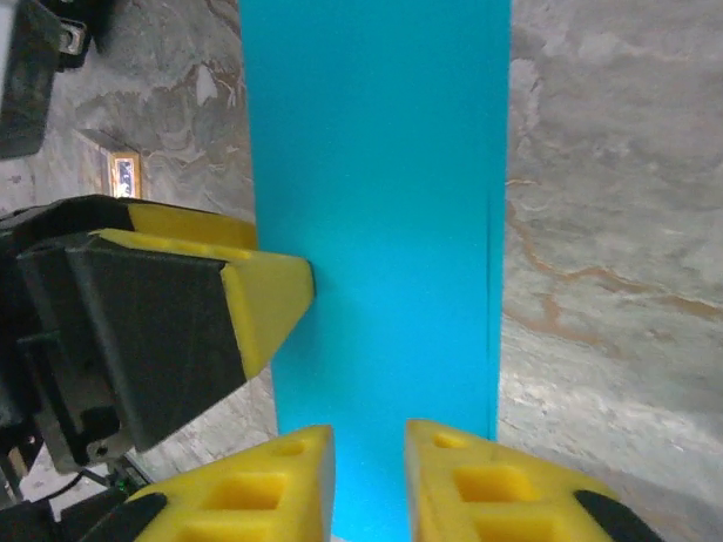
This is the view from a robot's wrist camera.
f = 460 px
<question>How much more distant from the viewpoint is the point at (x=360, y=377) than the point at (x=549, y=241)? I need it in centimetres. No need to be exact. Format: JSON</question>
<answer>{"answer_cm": 4}</answer>
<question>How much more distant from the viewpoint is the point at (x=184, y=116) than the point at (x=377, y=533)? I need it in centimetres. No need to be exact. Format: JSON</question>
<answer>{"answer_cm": 8}</answer>
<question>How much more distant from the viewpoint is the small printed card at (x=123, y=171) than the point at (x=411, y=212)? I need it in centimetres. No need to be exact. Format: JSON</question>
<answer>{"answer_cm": 17}</answer>
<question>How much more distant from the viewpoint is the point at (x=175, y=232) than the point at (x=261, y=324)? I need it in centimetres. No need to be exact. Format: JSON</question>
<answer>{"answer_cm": 4}</answer>
